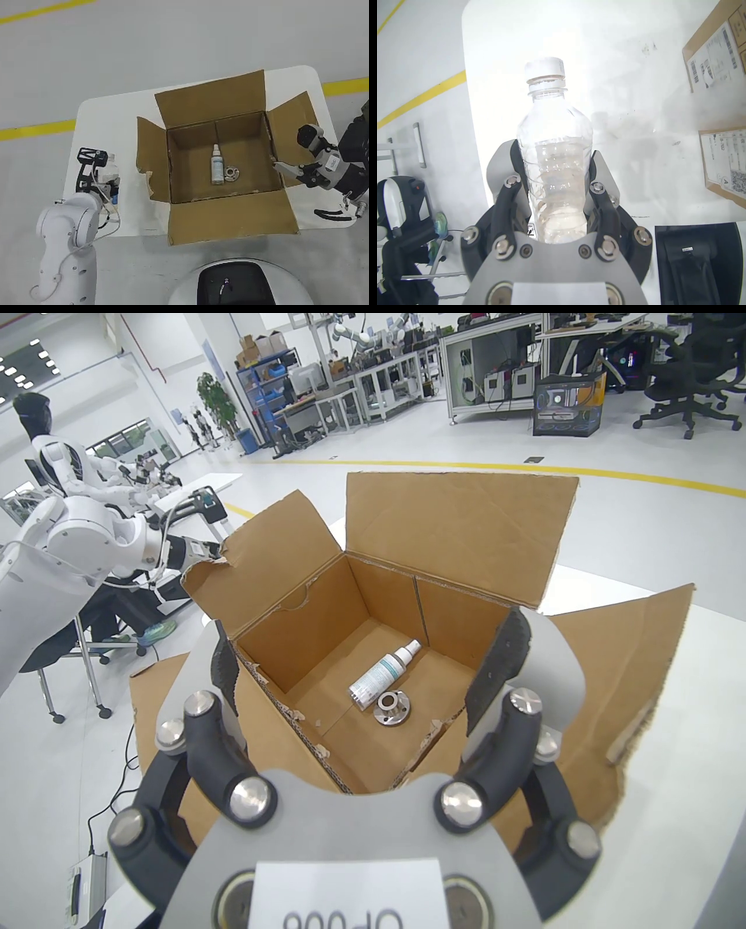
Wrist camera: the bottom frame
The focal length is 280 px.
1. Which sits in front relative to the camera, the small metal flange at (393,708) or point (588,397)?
small metal flange at (393,708)
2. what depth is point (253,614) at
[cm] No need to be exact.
41
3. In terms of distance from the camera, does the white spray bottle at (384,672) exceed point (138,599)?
No
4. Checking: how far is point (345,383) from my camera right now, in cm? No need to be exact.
462
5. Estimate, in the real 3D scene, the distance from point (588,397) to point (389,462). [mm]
1827
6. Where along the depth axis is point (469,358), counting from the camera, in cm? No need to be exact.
282
